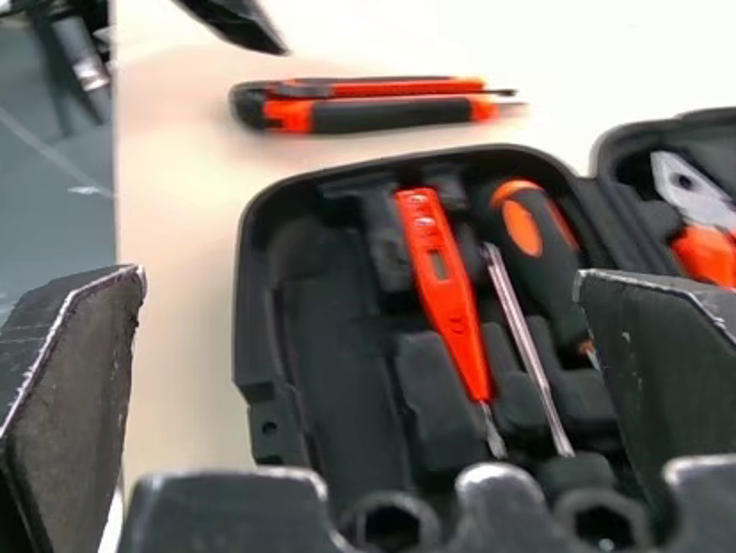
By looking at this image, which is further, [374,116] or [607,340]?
[374,116]

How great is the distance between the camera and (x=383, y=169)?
302 mm

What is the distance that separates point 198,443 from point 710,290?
0.652 feet

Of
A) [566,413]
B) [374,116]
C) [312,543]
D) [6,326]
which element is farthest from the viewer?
[374,116]

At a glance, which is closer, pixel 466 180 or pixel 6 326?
pixel 6 326

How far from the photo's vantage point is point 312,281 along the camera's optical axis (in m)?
0.286

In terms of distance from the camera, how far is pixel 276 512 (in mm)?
51

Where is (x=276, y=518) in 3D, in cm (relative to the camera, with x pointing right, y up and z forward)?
(-0.7, -1.7, 5.0)

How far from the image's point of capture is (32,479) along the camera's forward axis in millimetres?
60

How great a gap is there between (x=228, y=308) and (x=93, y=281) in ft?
0.676

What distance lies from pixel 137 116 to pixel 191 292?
0.143 meters

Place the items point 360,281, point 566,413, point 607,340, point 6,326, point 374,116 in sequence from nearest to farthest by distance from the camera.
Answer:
point 6,326 < point 607,340 < point 566,413 < point 360,281 < point 374,116

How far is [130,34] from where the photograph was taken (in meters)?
0.451

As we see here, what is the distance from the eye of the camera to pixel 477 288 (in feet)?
0.883

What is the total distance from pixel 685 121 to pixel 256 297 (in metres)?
0.197

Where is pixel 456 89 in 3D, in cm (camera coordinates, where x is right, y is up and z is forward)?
(4.6, 9.8, 37.2)

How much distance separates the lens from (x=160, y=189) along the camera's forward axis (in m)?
0.340

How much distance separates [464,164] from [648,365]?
8.96 inches

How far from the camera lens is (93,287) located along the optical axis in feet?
0.265

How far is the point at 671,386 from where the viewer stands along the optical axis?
0.270 ft

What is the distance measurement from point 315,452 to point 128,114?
9.59 inches

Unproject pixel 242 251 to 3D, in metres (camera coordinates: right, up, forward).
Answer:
(-0.048, 0.010, 0.270)

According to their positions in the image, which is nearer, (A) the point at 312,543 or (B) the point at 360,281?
(A) the point at 312,543
